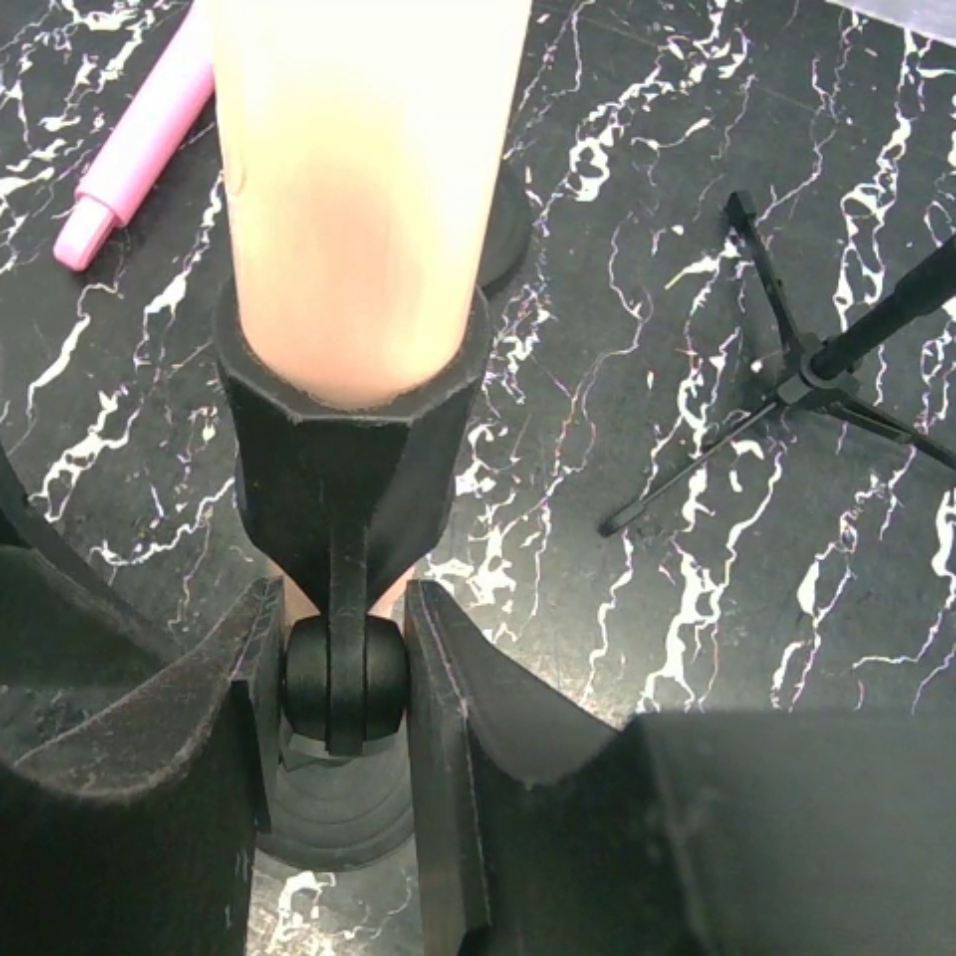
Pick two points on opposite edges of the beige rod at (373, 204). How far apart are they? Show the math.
Actual size: about 2.9 cm
Opposite edges: (230, 204), (488, 204)
Size in the image = 488 - 230 = 258 px
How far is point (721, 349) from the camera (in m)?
0.470
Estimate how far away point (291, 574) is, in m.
0.139
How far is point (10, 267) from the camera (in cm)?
48.5
